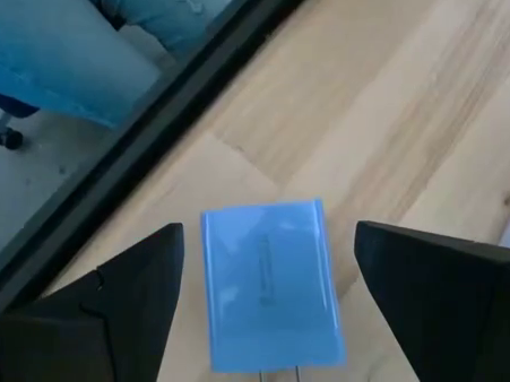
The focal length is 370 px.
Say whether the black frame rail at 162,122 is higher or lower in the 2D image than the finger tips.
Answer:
higher
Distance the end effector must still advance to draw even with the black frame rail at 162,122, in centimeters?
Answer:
about 7.1 centimeters
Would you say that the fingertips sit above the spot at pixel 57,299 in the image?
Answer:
yes
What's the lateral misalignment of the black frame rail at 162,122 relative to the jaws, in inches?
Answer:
left: 1.8 inches
